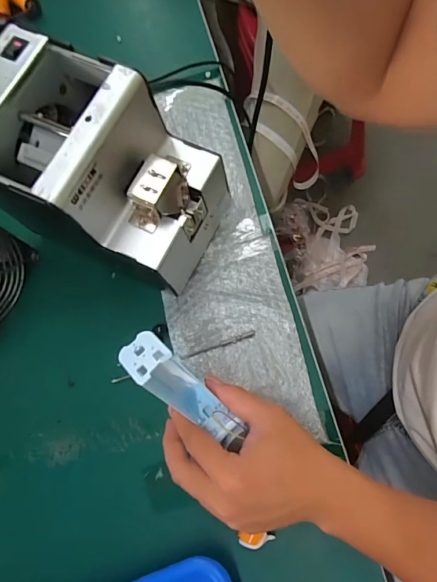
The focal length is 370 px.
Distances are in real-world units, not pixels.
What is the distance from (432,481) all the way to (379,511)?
0.22 metres

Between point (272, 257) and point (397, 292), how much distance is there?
0.24m

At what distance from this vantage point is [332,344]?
507 mm

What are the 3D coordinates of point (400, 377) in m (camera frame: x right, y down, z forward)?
(0.212, 0.100, 0.396)

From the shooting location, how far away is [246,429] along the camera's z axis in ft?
0.94

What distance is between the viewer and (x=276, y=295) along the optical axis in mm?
380

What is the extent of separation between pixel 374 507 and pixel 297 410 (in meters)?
0.11

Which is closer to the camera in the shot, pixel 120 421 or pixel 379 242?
pixel 120 421

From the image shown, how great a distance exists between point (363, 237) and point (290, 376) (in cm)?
111.1

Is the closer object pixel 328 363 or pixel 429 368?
pixel 429 368

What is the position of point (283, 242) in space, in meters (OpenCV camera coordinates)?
(0.203, -0.136, 1.100)

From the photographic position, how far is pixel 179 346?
38.2cm

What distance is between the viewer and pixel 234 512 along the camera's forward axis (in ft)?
0.82

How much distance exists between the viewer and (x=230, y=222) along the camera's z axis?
1.381 ft

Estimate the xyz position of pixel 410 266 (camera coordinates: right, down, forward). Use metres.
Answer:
(0.724, -0.086, 1.312)

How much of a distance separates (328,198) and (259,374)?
3.418ft

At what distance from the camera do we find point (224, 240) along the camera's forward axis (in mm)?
416

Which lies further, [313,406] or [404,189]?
[404,189]

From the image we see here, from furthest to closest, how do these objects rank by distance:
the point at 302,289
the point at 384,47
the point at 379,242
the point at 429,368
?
the point at 379,242, the point at 302,289, the point at 429,368, the point at 384,47

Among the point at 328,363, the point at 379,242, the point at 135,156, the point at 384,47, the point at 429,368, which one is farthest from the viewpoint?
the point at 379,242

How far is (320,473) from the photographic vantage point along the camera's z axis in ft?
0.83

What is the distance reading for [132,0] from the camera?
2.141ft

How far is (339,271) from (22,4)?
0.89 metres
